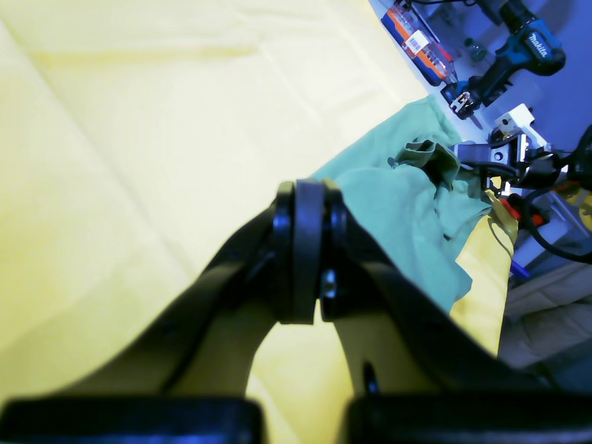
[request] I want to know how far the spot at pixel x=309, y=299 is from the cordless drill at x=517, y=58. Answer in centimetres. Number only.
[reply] 83.5
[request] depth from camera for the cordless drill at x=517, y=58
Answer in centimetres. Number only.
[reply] 69.2
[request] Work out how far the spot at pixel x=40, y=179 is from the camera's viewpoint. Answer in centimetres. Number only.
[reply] 15.9
